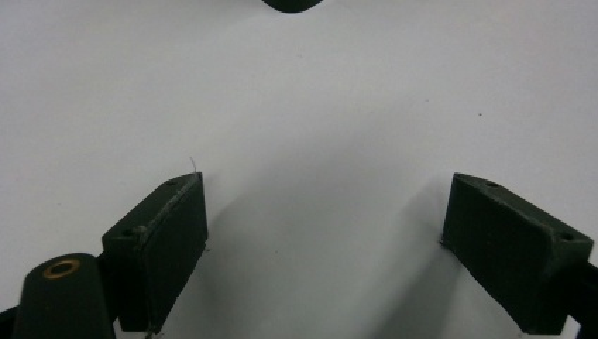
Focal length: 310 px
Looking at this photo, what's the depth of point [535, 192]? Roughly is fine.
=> Its depth is about 4 inches.
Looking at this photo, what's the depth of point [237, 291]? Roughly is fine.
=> Its depth is about 4 inches.
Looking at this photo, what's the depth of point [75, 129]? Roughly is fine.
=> Its depth is about 5 inches.
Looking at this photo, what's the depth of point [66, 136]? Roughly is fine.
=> Its depth is about 5 inches.
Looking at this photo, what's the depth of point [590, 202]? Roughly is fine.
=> Its depth is about 4 inches.
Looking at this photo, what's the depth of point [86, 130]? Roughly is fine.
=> Its depth is about 5 inches.
